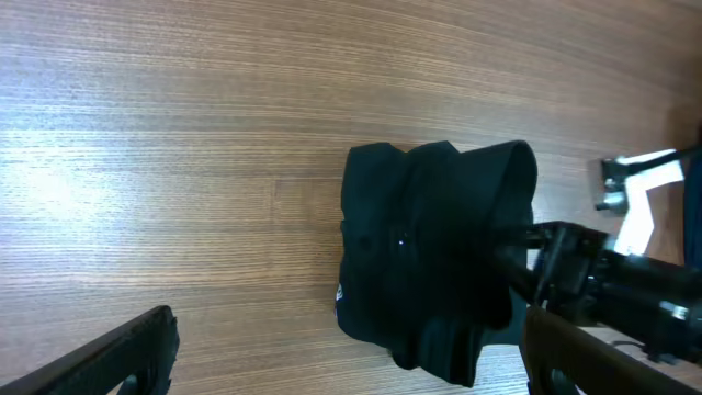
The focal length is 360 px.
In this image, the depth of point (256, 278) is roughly 339 millimeters.
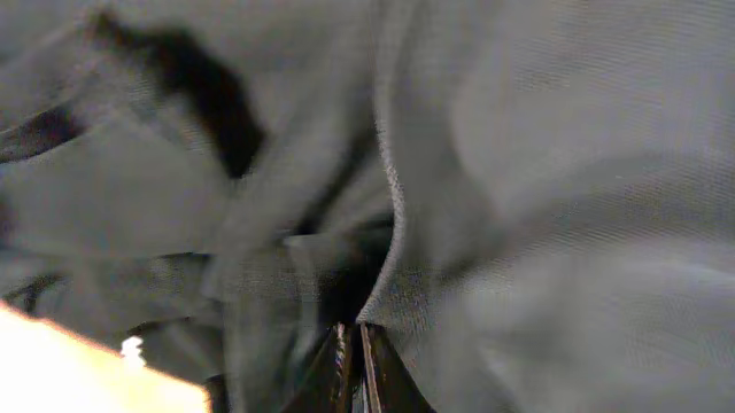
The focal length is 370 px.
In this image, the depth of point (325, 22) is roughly 102 millimeters.
